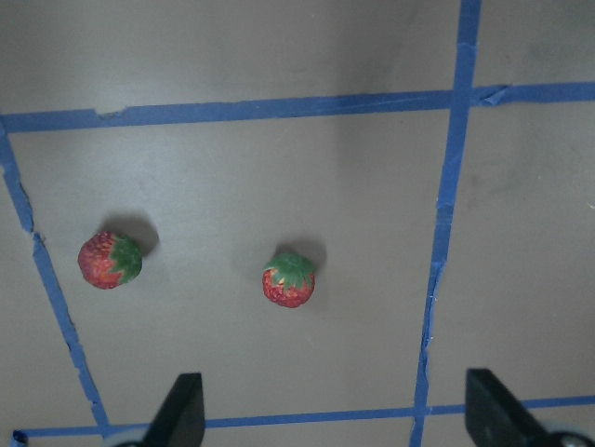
Depth check: is point column 509, row 45 in front of point column 374, row 396 from the camera's point of view? Reply YES or NO. -> YES
From the camera, how far is point column 394, row 271? -> Around 27.2 centimetres
Depth reading at point column 252, row 25? -> Around 20.5 centimetres
